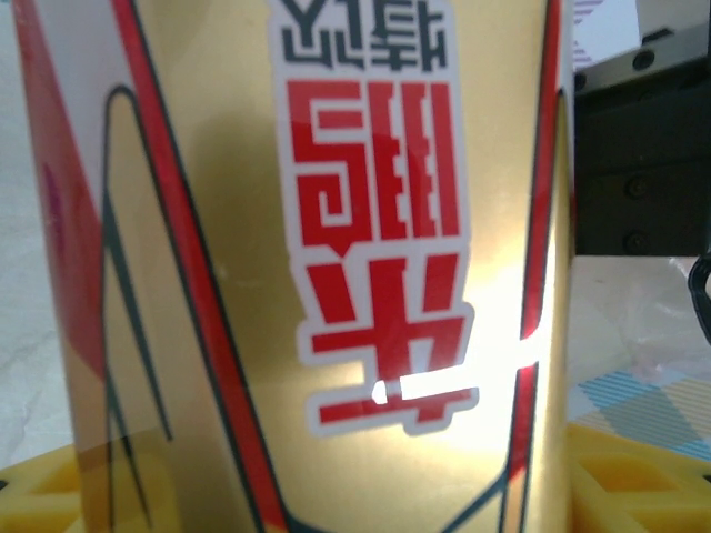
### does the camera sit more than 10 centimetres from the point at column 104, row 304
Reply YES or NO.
NO

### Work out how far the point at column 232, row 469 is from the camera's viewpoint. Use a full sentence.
By my estimate, the point at column 232, row 469 is 5.1 centimetres from the camera.

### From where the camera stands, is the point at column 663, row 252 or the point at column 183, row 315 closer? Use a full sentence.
Comparing the point at column 663, row 252 and the point at column 183, row 315, the smaller distance from the camera belongs to the point at column 183, row 315.

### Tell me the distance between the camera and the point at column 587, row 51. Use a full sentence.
Measured from the camera, the point at column 587, row 51 is 49.5 centimetres away.

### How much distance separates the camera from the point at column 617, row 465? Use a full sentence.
The camera is separated from the point at column 617, row 465 by 6.6 centimetres.

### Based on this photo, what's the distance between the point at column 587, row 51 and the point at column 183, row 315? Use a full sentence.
As the crow flies, the point at column 587, row 51 to the point at column 183, row 315 is 58.9 centimetres.

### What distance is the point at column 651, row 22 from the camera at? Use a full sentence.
From where the picture was taken, the point at column 651, row 22 is about 45.6 centimetres away.

